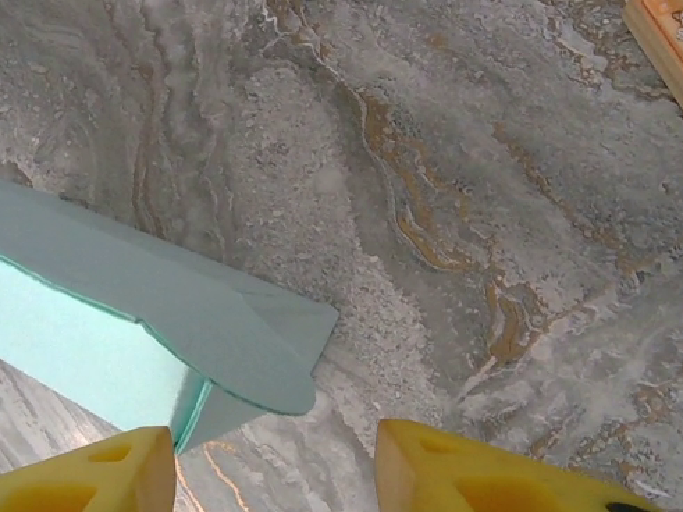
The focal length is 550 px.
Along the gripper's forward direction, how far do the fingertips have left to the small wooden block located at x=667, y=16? approx. 13.7cm
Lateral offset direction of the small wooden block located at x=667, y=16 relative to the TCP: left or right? right
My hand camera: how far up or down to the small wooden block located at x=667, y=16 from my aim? 6.3cm up
